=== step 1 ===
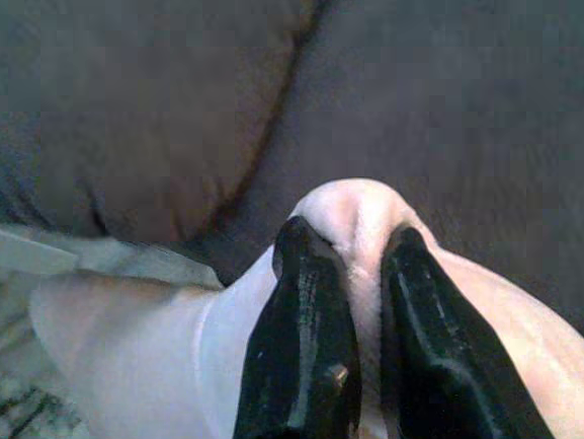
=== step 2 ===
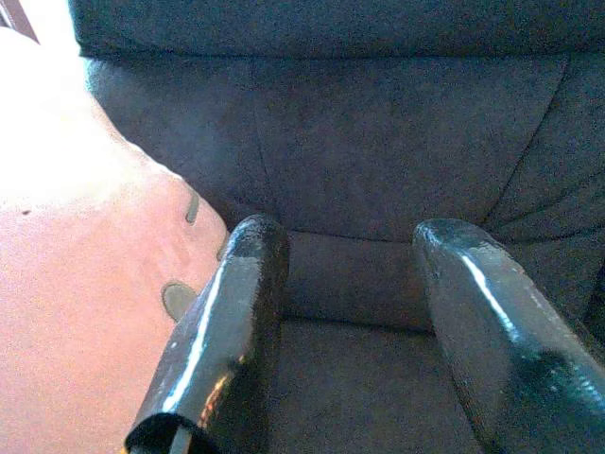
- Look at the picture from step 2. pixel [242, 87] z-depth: 40.4 centimeters
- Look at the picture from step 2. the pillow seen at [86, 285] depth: 21.6 centimeters
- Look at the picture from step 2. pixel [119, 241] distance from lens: 23.9 centimeters
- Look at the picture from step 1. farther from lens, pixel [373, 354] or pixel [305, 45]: pixel [305, 45]
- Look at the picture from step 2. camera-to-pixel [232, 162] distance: 42.1 centimeters
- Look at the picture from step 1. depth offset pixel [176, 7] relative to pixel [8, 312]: -66.7 centimeters
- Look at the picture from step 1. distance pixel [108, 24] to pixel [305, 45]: 12.0 centimeters
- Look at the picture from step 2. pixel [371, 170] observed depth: 39.1 centimeters
